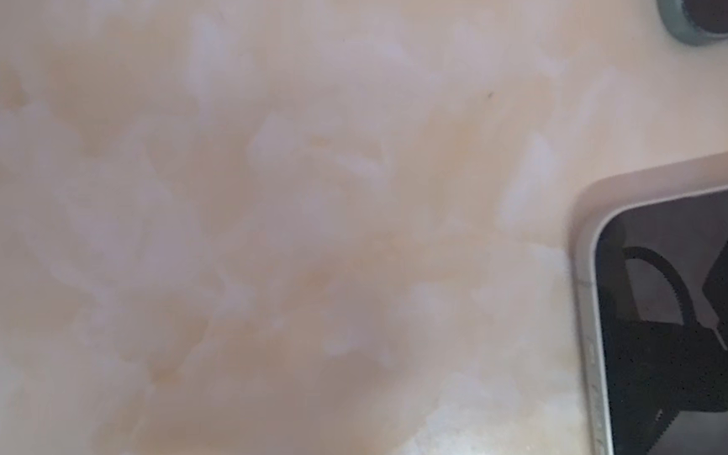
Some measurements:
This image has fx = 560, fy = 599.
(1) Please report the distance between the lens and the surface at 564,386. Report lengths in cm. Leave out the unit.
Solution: 15.0
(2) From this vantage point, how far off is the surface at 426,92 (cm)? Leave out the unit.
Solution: 14.2
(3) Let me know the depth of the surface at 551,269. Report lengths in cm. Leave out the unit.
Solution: 14.9
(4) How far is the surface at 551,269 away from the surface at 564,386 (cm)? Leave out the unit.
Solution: 3.0
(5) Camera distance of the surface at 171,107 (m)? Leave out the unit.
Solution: 0.132
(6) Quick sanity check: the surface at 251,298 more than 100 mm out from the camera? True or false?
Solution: True.
